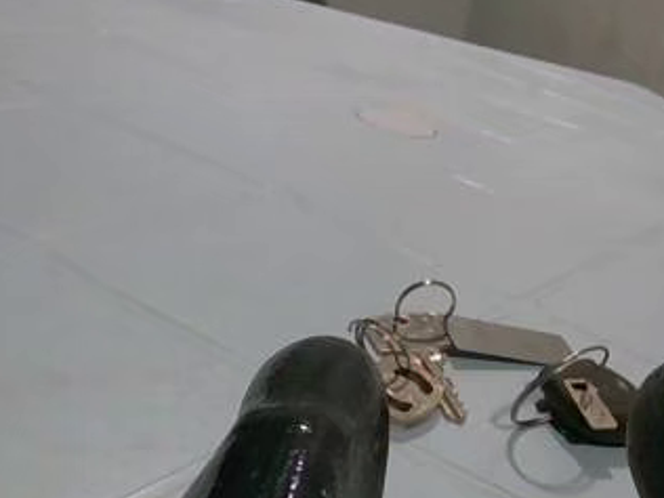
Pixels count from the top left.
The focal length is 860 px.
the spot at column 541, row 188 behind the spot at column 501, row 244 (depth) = 10cm.
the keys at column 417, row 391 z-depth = 24cm.
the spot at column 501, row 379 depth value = 26cm.
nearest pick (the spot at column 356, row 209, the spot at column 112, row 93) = The spot at column 356, row 209.
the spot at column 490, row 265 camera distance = 34cm.
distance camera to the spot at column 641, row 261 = 39cm.
